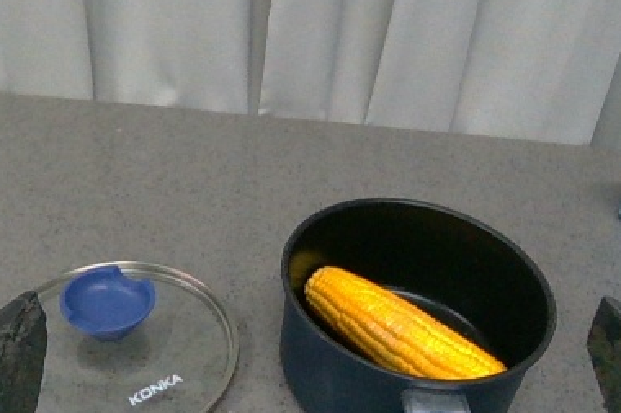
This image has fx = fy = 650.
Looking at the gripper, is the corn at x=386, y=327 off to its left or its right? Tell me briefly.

Right, as far as I can tell.

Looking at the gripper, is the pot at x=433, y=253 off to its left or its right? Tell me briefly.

Right, as far as I can tell.

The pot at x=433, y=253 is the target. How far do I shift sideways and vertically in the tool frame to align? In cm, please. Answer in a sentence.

Move the gripper 12.3 cm right and 20.9 cm down.

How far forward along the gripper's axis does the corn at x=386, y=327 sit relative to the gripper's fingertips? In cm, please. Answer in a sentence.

The corn at x=386, y=327 is 22.6 cm ahead.

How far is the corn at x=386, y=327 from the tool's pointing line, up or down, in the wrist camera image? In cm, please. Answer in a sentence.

Offset is 20.1 cm down.

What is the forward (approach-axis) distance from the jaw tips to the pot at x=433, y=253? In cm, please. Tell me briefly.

Around 31.6 cm forward.

